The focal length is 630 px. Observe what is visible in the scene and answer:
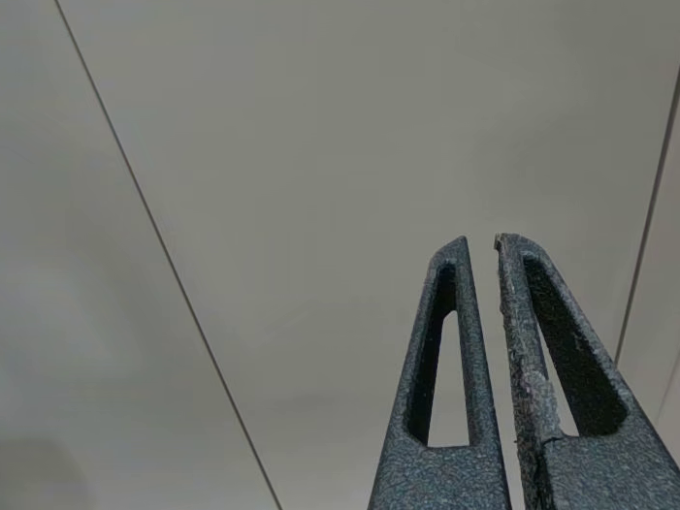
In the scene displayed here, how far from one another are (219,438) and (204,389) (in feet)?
0.232

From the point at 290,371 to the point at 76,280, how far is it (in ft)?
0.544

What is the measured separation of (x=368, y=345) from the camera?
0.483 meters

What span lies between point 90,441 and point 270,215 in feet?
1.052

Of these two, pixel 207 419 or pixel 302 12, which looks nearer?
pixel 302 12

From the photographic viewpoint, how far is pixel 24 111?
0.382m

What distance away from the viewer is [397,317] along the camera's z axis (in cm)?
46.0

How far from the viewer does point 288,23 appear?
32.9 centimetres

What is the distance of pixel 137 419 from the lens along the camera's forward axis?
1.869ft

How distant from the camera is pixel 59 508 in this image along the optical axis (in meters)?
0.685

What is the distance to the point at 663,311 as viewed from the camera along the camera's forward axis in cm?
43.2

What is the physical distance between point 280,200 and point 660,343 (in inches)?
12.08

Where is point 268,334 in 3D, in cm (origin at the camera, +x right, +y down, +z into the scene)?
(-5.1, 6.1, 48.5)

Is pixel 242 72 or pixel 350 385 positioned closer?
pixel 242 72

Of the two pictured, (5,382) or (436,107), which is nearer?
(436,107)

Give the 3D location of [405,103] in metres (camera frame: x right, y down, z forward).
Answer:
(0.038, -0.084, 0.349)

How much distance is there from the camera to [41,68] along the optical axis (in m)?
0.364

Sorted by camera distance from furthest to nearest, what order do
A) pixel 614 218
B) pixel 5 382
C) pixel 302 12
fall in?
pixel 5 382
pixel 614 218
pixel 302 12

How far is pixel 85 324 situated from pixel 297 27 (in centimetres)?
28.5

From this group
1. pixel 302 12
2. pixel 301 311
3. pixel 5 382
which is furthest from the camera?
pixel 5 382

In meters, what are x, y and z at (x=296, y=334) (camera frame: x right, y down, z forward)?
(-0.031, 0.061, 0.482)

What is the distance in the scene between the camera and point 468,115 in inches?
13.77

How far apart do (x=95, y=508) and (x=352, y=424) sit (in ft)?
1.016
